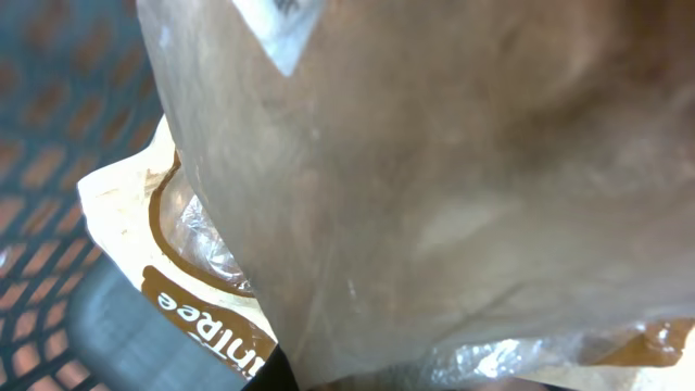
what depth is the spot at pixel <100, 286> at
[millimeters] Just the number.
305

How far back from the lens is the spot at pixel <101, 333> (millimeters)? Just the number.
306

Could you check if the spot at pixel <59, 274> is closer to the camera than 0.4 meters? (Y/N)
Y.

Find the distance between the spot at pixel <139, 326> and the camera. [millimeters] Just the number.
307

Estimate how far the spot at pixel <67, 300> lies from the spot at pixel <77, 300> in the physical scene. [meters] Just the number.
0.007

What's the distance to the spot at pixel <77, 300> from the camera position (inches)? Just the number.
11.8

